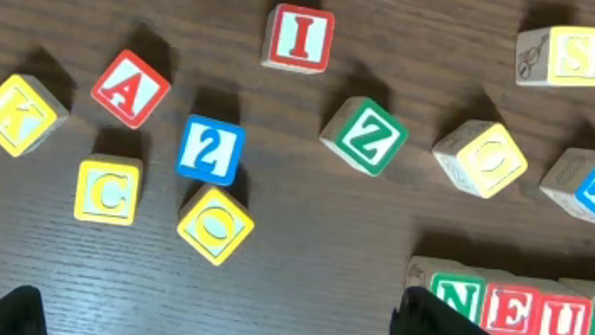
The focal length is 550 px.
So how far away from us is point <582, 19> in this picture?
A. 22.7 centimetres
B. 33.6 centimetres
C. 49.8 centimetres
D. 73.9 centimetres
B.
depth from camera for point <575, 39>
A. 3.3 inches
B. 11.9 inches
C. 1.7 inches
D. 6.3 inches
B.
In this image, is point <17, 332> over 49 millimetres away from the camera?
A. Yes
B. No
A.
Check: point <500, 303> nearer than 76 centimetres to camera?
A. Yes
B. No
A.
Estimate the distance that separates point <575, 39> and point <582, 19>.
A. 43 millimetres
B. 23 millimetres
A.
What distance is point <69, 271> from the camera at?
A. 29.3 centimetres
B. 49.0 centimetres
A.
